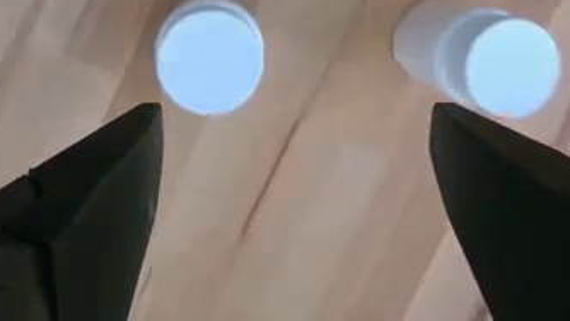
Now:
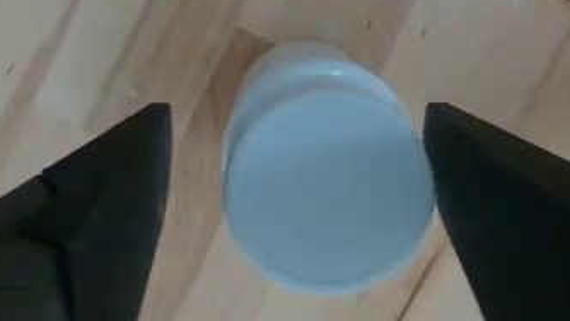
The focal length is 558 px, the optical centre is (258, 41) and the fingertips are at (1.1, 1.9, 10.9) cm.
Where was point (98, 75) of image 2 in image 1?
[71, 20]
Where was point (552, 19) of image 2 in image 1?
out of view
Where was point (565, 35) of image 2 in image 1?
out of view
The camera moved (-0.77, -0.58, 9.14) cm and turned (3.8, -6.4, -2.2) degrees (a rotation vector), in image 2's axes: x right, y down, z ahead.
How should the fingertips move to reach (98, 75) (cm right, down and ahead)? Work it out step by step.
Same point in image 1: (71, 20)
Lens distortion: small
Without the rotation = (71, 20) rotated by (-3.8, 6.4, 2.2) degrees = (138, 51)
Disparity in x = 138 - 98 = 40 px
Pixels from centre = 138 - 258 = -120 px
Depth = (focal length × move right - pixels from centre × move ahead) / disparity = (558 × (-0.77) - (-120) × 9.14) / 40 = (-429.66 - (-1096.8)) / 40 = 667.14 / 40 = 16.7 cm
Right of the camera = (x - centre x) × depth / focal length = (98 - 258) × 16.7 / 558 = -4.8 cm
Down from the camera = (y - centre y) × depth / focal length = (75 - 41) × 16.7 / 558 = 1.0 cm
Offset = (right, down, depth) - fingertips = (-4.8, 1.0, 16.7) - (1.1, 1.9, 10.9) = (-5.9, -0.9, 5.8) cm
Between the fingers? no
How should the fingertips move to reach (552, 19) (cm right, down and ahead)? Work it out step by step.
Same point in image 1: out of view, so can't triangulate
Estimated depth ≈ 15.9 cm
Right of the camera = (x - centre x) × depth / focal length = (552 - 258) × 15.9 / 558 = 8.4 cm
Down from the camera = (y - centre y) × depth / focal length = (19 - 41) × 15.9 / 558 = -0.6 cm
Offset = (right, down, depth) - fingertips = (8.4, -0.6, 15.9) - (1.1, 1.9, 10.9) = (7.3, -2.5, 5.0) cm
Between the fingers? no
